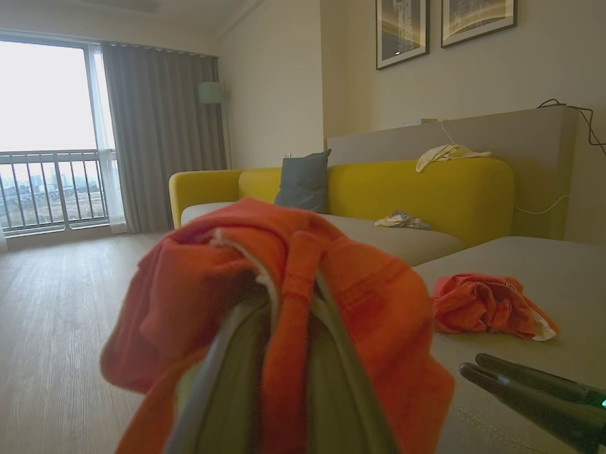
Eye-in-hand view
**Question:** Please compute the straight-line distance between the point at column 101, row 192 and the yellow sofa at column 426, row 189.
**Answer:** Straight line: 10.5 ft.

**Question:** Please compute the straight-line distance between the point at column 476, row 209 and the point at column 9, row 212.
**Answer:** Straight line: 12.2 ft.

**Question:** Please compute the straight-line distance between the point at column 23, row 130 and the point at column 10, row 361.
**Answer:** Straight line: 8.5 ft.

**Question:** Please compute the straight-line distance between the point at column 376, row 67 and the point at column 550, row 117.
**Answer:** Straight line: 4.3 ft.

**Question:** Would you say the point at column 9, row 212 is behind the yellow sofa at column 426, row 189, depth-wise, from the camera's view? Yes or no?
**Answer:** Yes.

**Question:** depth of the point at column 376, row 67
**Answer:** 7.3 ft.

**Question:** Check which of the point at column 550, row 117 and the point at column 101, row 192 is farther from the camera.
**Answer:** The farther one is the point at column 101, row 192.

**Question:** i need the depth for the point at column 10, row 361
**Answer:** 3.5 ft, roughly.

